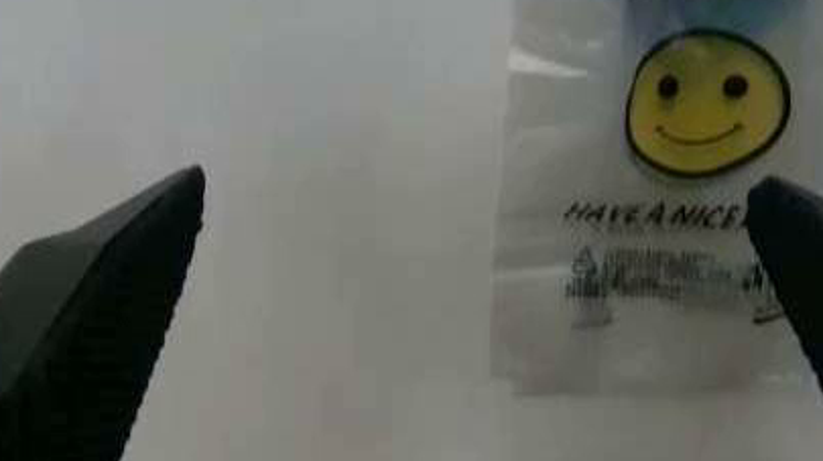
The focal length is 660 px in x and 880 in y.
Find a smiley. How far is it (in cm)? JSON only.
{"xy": [712, 94], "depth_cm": 48.8}
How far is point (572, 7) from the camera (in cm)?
47.7
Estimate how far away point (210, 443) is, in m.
0.547
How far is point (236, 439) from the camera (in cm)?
54.7
